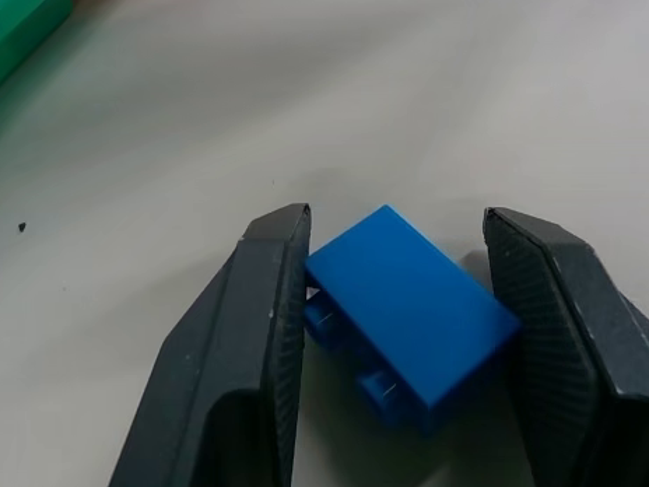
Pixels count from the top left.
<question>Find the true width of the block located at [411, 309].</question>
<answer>0.023 m</answer>
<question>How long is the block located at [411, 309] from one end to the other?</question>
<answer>0.033 m</answer>
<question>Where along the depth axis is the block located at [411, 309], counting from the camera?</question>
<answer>0.087 m</answer>
